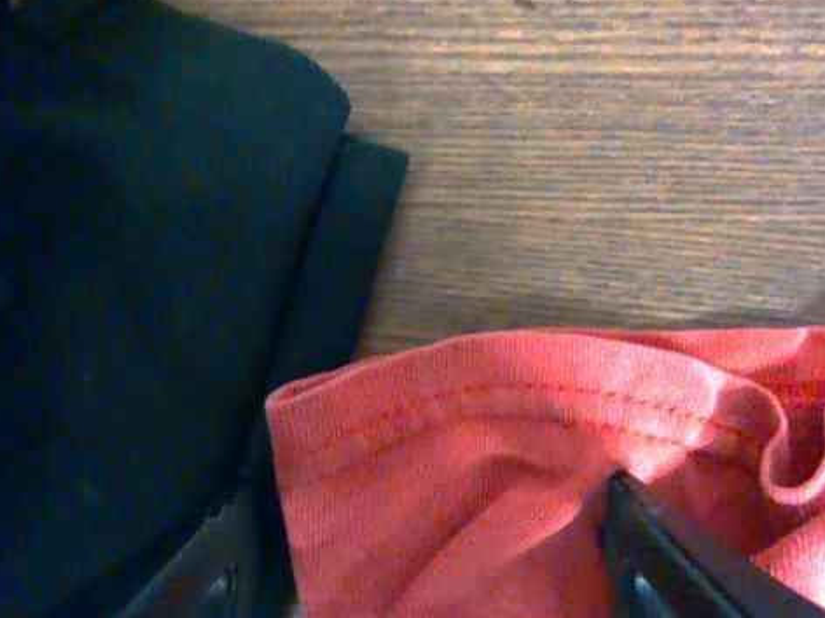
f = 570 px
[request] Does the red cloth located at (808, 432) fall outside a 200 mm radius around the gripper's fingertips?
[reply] no
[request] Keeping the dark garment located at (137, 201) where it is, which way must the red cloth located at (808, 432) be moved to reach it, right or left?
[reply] left
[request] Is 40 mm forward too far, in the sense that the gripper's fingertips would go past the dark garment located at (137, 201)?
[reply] yes
